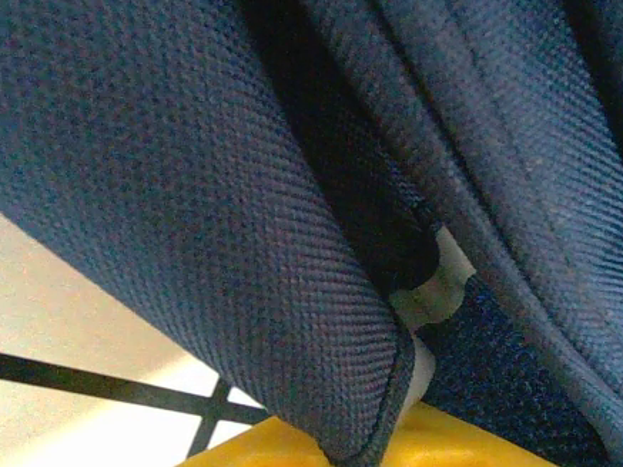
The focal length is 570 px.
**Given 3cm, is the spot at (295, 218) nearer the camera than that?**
no

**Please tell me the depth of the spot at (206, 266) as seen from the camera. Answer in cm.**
I'd say 5.6cm.

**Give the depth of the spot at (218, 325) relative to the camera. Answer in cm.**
Depth: 5.9cm.

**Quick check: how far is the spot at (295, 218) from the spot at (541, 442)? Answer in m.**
It comes to 0.055m.

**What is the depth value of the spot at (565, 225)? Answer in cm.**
Close to 6.4cm.

